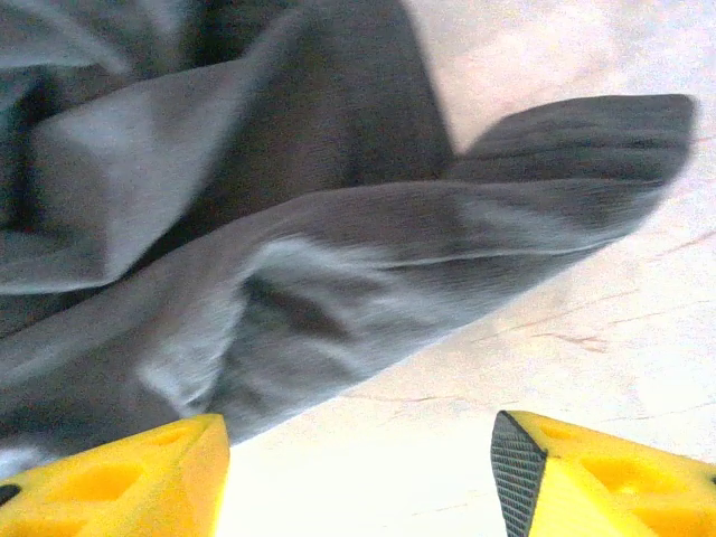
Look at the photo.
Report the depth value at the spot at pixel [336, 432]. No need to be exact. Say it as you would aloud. Seventeen centimetres.
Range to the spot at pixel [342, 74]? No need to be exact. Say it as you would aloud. Fourteen centimetres.
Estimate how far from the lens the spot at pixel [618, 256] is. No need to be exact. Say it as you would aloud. Thirteen centimetres.
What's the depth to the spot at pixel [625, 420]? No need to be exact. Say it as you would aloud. Fourteen centimetres.
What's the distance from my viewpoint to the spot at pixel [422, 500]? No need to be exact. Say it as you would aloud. Sixteen centimetres.
